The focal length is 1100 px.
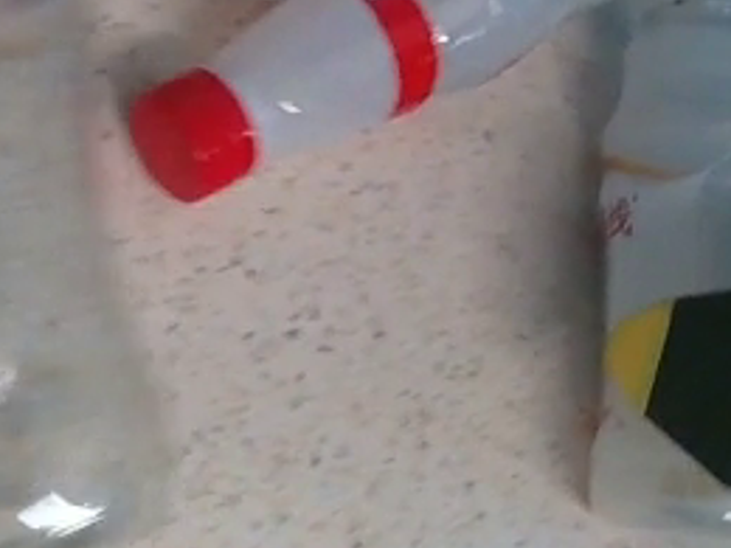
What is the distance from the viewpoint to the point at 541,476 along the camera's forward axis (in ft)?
1.197

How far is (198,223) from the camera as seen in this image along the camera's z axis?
0.287 m

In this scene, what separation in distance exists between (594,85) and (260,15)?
0.161 metres

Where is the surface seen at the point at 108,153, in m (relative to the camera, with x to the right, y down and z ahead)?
(-0.064, -0.030, 0.271)

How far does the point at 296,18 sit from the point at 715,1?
0.170 m

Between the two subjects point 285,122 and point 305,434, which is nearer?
point 285,122

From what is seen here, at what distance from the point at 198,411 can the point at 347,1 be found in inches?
4.42

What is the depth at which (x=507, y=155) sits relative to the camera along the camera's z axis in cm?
37.6

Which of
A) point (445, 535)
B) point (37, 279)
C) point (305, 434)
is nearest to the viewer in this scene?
point (37, 279)

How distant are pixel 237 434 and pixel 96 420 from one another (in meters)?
0.041

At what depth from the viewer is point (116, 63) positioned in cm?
27.5

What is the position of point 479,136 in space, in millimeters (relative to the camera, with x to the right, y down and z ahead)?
(38, -47, 367)

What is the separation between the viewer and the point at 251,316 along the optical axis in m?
0.295

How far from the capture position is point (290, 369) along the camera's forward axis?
30.2cm

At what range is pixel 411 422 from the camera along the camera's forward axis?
12.96 inches

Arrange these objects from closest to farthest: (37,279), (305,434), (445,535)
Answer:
1. (37,279)
2. (305,434)
3. (445,535)

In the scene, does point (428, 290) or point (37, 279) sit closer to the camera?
point (37, 279)

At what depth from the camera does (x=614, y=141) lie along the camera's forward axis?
368 mm

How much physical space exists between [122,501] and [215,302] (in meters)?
0.055

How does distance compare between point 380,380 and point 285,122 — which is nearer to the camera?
point 285,122

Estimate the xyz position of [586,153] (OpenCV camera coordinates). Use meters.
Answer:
(0.082, -0.045, 0.407)

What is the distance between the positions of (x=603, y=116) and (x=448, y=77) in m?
0.141

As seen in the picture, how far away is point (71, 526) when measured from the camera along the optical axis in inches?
10.00
